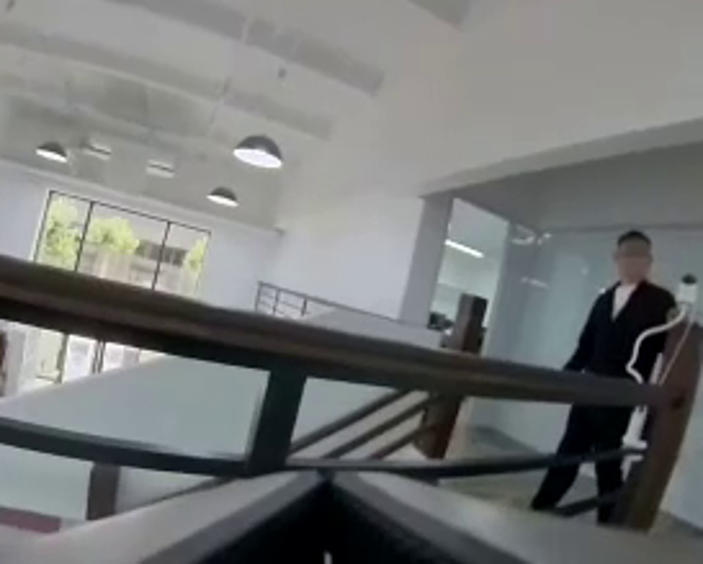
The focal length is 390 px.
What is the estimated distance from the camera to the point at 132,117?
4673 mm

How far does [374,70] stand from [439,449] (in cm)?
379.0

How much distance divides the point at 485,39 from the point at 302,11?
5.555 feet

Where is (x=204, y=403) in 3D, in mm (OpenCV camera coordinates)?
(-725, 610, 1810)

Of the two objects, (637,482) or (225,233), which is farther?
(225,233)

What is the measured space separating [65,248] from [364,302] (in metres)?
4.089

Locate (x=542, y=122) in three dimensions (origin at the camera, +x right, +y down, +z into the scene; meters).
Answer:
(1.179, -0.971, 2.196)

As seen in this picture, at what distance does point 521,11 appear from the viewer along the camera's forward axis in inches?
94.22

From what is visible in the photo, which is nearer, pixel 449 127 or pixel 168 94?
pixel 449 127

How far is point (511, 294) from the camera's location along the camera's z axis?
4.342 meters

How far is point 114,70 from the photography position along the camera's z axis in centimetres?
374.6

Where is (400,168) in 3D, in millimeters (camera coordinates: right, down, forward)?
(473, -1075, 3621)

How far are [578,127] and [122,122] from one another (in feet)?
17.464

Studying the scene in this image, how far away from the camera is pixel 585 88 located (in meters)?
1.908

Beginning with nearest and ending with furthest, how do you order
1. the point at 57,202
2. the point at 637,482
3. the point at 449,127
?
the point at 637,482, the point at 449,127, the point at 57,202

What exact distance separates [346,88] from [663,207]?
3.324 m

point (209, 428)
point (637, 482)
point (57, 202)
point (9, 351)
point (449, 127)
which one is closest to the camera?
point (637, 482)

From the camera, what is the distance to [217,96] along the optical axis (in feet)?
14.147

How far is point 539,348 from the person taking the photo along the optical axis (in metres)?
4.135

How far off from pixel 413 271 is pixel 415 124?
1371mm

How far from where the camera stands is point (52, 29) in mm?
3251

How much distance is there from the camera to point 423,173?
329.9cm

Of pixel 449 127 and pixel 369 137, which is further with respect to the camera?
pixel 369 137
